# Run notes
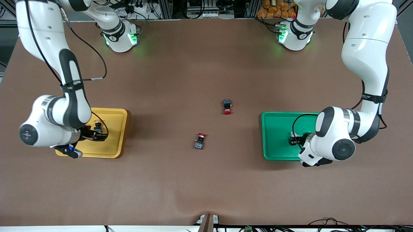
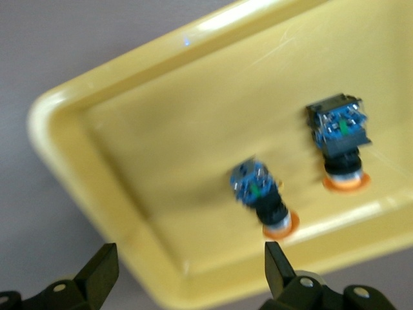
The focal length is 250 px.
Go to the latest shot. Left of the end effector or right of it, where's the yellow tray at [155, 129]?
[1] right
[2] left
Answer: 2
